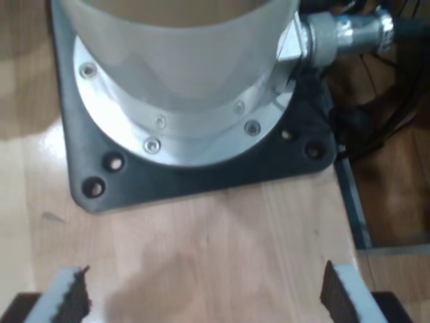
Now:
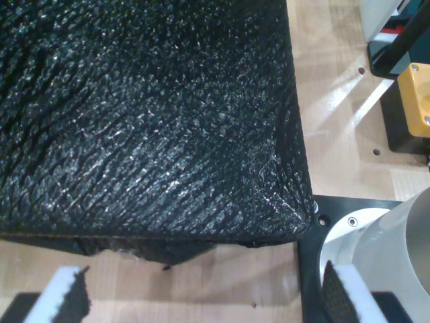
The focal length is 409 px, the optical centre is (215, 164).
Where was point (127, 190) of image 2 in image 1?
out of view
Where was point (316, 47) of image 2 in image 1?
out of view
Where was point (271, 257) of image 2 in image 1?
[18, 72]
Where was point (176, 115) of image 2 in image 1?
out of view
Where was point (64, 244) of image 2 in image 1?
out of view
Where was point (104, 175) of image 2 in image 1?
out of view
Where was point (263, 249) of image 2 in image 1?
[4, 65]
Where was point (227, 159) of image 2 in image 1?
out of view
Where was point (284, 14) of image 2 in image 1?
out of view
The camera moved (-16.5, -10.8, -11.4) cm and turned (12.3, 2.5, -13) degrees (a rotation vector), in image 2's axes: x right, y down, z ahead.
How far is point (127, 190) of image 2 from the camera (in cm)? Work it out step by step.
In image 1: out of view, so can't triangulate
Estimated depth ≈ 26.3 cm
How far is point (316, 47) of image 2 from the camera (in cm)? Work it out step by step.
In image 1: out of view, so can't triangulate
Estimated depth ≈ 46.3 cm
